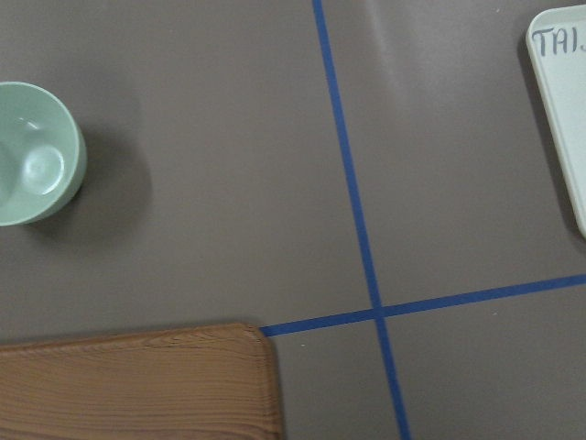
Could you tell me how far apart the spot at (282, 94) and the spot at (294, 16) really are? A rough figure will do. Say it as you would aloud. four inches
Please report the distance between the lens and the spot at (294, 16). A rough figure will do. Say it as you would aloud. eighteen inches
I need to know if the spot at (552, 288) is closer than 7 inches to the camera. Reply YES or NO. NO
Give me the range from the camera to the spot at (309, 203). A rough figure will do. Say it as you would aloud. seventeen inches
